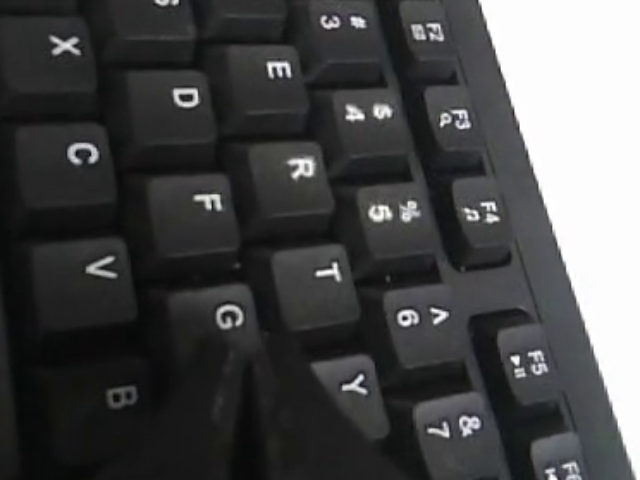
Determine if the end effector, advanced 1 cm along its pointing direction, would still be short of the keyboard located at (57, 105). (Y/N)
Y
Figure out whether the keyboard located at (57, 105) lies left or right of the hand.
I'm going with left.
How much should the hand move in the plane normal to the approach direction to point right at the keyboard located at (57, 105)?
You'd move 2.9 cm left and 4.1 cm up.
